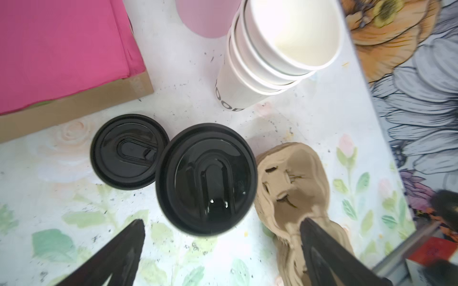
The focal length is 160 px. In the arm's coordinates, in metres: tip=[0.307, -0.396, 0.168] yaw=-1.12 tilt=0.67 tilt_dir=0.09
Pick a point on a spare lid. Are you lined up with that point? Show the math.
Spare lid: at (128, 151)
Going straight down, the gripper lands at: (212, 212)
Error right in the picture: about -0.086 m
Error up in the picture: about 0.050 m
Picture right, in the arm's axes = (cos(yaw), sin(yaw)) = (cos(-1.12), sin(-1.12)) = (0.436, -0.900)
Picture up, in the arm's axes = (-sin(yaw), cos(yaw)) = (0.900, 0.436)
Move = error right * picture right + error up * picture up = -0.086 * (0.436, -0.900) + 0.050 * (0.900, 0.436) = (0.008, 0.099) m
Target = tip + move = (0.307, -0.396) + (0.008, 0.099) = (0.315, -0.297) m
Distance to move = sqrt(0.008^2 + 0.099^2) = 0.099 m
Lined up (within 0.02 m)? 0.099 >= 0.02, so no
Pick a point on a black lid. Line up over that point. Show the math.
Black lid: at (205, 178)
Going straight down, the gripper lands at: (212, 212)
Error right in the picture: about -0.006 m
Error up in the picture: about 0.025 m
Picture right, in the arm's axes = (cos(yaw), sin(yaw)) = (cos(-1.12), sin(-1.12)) = (0.436, -0.900)
Picture up, in the arm's axes = (-sin(yaw), cos(yaw)) = (0.900, 0.436)
Move = error right * picture right + error up * picture up = -0.006 * (0.436, -0.900) + 0.025 * (0.900, 0.436) = (0.020, 0.016) m
Target = tip + move = (0.307, -0.396) + (0.020, 0.016) = (0.327, -0.380) m
Distance to move = sqrt(0.020^2 + 0.016^2) = 0.026 m
Lined up already (within 0.02 m)? 0.026 >= 0.02, so no
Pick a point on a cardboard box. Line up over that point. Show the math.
Cardboard box: at (74, 111)
Going straight down, the gripper lands at: (212, 212)
Error right in the picture: about -0.151 m
Error up in the picture: about 0.095 m
Picture right, in the arm's axes = (cos(yaw), sin(yaw)) = (cos(-1.12), sin(-1.12)) = (0.436, -0.900)
Picture up, in the arm's axes = (-sin(yaw), cos(yaw)) = (0.900, 0.436)
Move = error right * picture right + error up * picture up = -0.151 * (0.436, -0.900) + 0.095 * (0.900, 0.436) = (0.020, 0.177) m
Target = tip + move = (0.307, -0.396) + (0.020, 0.177) = (0.327, -0.219) m
Distance to move = sqrt(0.020^2 + 0.177^2) = 0.178 m
Lined up already (within 0.02 m)? 0.178 >= 0.02, so no
